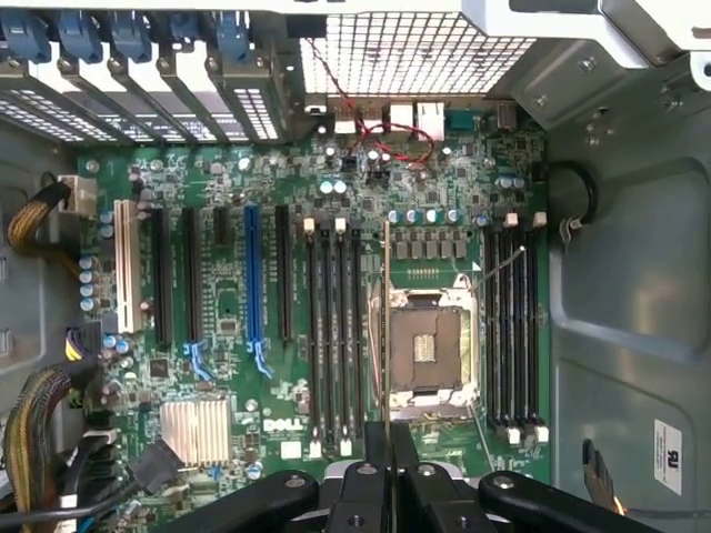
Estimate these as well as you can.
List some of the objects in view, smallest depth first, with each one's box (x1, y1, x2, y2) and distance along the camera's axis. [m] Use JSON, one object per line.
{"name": "braided cable bundle", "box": [3, 366, 71, 512], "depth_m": 0.213}
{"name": "braided cable bundle", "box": [8, 177, 79, 278], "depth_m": 0.227}
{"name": "black cable connector", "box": [127, 439, 184, 495], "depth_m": 0.251}
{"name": "white expansion slot", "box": [113, 200, 143, 333], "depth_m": 0.282}
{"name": "blue expansion slot", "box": [244, 205, 272, 379], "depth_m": 0.292}
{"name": "black memory slot", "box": [150, 209, 173, 346], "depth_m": 0.293}
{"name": "black memory slot", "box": [181, 208, 203, 342], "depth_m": 0.293}
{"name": "green motherboard", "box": [79, 130, 551, 532], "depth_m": 0.294}
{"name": "black expansion slot", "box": [212, 207, 232, 247], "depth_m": 0.296}
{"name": "black expansion slot", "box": [274, 205, 293, 342], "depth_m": 0.296}
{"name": "black memory slot", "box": [350, 229, 364, 436], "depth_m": 0.299}
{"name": "black memory slot", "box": [307, 235, 321, 428], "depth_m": 0.303}
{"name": "black memory slot", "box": [336, 234, 350, 428], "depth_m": 0.303}
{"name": "black memory slot", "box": [320, 224, 336, 444], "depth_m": 0.303}
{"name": "black memory slot", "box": [498, 230, 512, 425], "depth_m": 0.310}
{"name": "black memory slot", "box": [484, 228, 500, 426], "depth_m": 0.311}
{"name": "black memory slot", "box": [525, 232, 540, 423], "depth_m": 0.312}
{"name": "black memory slot", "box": [492, 232, 503, 425], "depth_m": 0.313}
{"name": "black memory slot", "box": [511, 229, 528, 425], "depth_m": 0.313}

